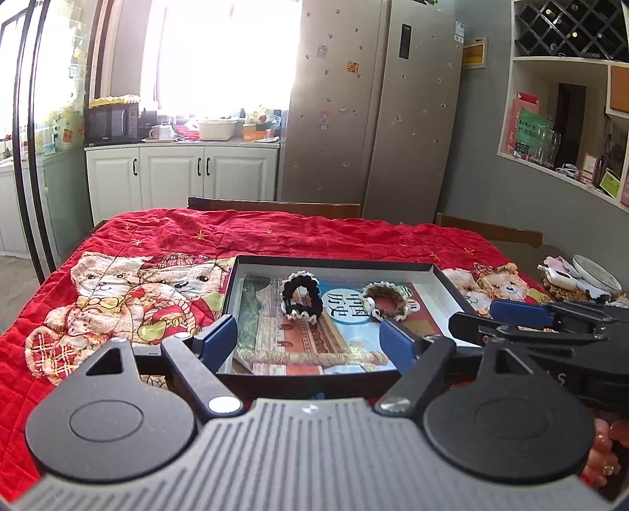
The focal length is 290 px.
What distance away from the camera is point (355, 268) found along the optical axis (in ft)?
1.46

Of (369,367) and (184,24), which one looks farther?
(184,24)

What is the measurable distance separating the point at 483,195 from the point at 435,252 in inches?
38.49

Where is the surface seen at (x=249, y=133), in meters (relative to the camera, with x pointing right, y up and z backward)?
(-0.410, 0.763, -1.794)

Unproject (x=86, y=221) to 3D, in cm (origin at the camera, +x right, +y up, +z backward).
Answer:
(-169.5, 21.0, -172.5)

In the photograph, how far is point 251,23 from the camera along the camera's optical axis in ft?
5.42

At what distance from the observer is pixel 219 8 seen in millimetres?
1559

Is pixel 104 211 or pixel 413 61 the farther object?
pixel 104 211

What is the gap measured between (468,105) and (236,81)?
1.59 m

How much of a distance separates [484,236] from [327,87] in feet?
3.19

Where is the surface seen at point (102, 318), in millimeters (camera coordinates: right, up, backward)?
(-266, -87, -295)

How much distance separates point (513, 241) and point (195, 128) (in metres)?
1.93

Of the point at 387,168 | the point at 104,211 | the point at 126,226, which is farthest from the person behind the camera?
the point at 104,211

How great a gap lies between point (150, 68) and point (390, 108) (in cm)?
176.3

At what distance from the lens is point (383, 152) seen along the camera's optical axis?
1431mm

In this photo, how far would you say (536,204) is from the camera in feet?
3.15

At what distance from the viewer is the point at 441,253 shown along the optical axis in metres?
0.58

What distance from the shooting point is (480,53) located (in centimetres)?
114.8

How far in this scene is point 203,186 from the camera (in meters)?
1.73

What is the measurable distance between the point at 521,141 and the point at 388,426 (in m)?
1.44

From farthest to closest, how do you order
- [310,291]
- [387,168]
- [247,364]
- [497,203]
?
[387,168]
[497,203]
[310,291]
[247,364]

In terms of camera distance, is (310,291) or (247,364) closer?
(247,364)

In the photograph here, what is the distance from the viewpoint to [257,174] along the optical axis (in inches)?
68.88
